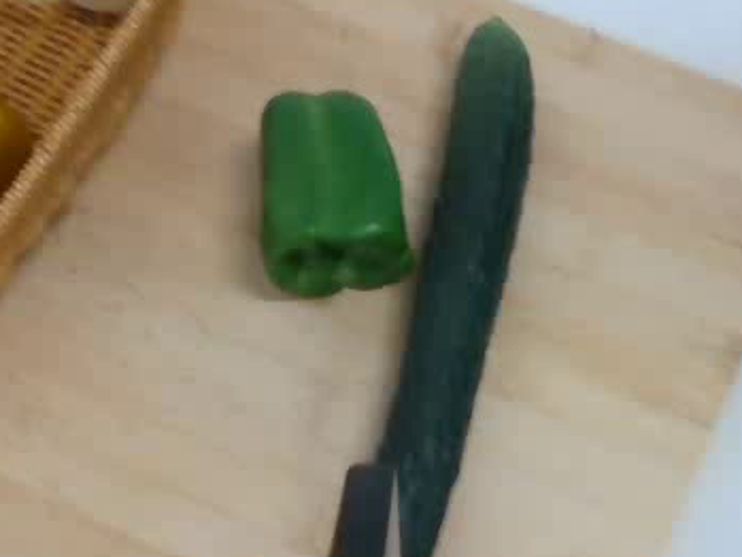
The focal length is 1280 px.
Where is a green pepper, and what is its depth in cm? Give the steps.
Position in the image: (334, 190)
Edges: (311, 94), (343, 289)
Span in the image = √((343 - 311)² + (289 - 94)²) = 198 px
True span ≈ 8.5 cm
Distance from the camera = focal length × true span / span in the image = 1280 × 8.5 / 198 = 54.9 cm
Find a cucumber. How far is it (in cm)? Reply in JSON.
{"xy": [458, 319], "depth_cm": 54.1}
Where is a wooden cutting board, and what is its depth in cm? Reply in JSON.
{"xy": [638, 266], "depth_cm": 58.8}
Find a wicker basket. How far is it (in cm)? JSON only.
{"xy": [71, 141], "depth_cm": 53.1}
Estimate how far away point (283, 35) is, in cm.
62.9
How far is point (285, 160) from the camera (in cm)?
53.7
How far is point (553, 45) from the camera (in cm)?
62.8
